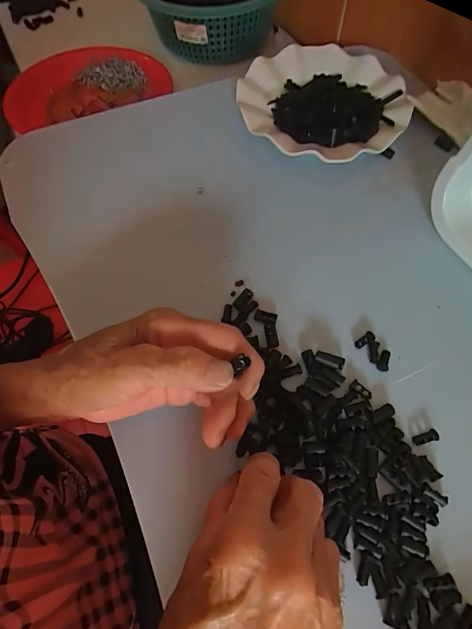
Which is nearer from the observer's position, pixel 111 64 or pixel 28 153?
pixel 28 153

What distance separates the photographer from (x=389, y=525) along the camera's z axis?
0.22 metres

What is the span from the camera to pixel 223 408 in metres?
0.20

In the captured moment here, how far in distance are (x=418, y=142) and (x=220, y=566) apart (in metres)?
0.41

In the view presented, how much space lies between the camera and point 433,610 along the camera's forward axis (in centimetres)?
20.5

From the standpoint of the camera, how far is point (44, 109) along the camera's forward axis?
0.59 metres

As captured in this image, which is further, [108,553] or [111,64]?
[111,64]

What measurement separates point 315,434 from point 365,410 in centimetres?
3.9

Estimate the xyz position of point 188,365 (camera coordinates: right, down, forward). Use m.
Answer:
(-0.025, 0.027, 0.192)

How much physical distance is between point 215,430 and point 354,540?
0.376 ft

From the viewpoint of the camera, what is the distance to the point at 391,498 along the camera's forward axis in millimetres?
233

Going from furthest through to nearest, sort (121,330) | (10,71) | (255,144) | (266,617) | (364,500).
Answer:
1. (10,71)
2. (255,144)
3. (364,500)
4. (121,330)
5. (266,617)

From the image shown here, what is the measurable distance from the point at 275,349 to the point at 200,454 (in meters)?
0.12

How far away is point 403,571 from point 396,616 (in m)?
0.02

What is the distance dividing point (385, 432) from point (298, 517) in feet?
0.33

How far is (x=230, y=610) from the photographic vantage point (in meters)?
0.15

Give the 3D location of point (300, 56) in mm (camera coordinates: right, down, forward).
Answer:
(76, -304, 431)

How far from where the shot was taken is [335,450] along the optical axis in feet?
0.80

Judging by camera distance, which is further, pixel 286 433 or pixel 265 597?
pixel 286 433

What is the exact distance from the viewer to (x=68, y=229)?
1.590 feet

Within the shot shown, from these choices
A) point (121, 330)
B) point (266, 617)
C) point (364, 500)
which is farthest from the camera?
point (364, 500)

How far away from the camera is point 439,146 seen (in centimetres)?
38.8

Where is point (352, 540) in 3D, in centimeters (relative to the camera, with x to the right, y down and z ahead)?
(7.0, 13.7, 22.2)
